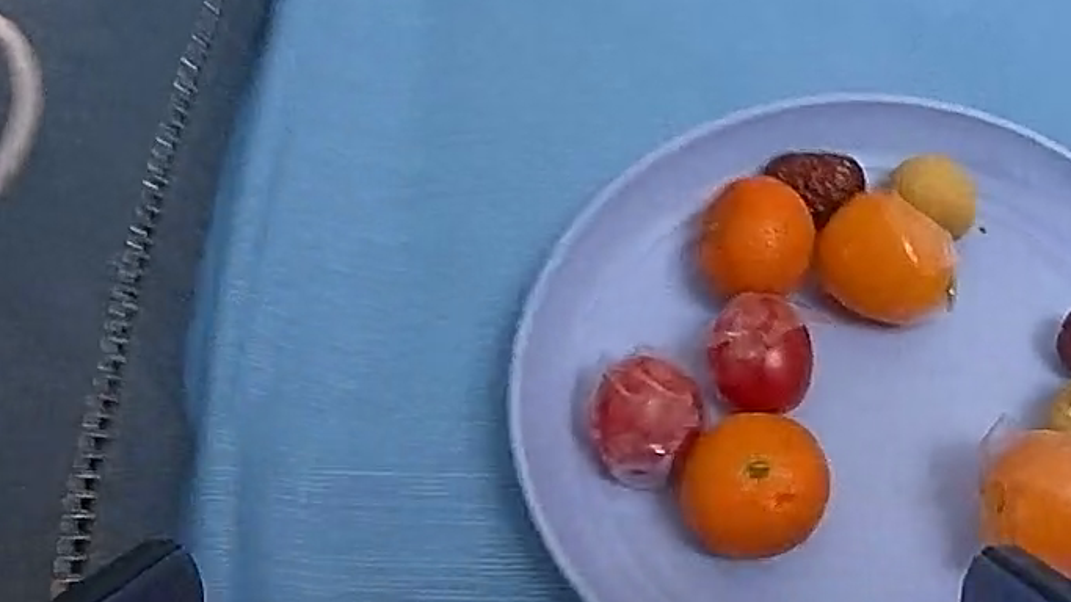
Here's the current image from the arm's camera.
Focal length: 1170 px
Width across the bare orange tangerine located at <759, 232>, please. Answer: To grasp the bare orange tangerine located at <759, 232>, the gripper must open about 34 millimeters.
